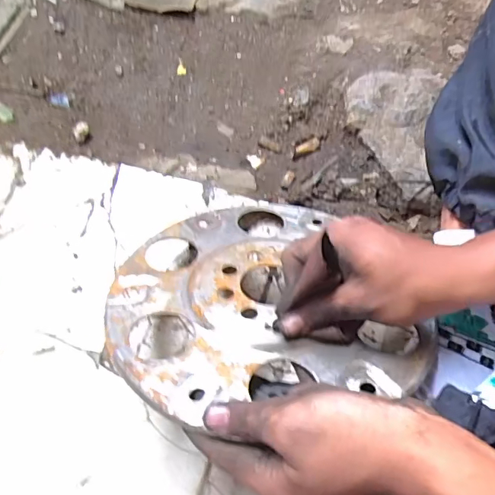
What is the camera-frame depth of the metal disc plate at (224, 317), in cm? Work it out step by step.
Edges: (115, 371), (433, 319)
Actual size across the view: about 27.9 cm
Size in the image = sqrt((433 - 115)^2 + (371 - 319)^2) = 322 px
Focal length: about 470 px
Distance from the camera = focal length * actual size / size in the image = 470 * 27.9 / 322 = 40.7 cm
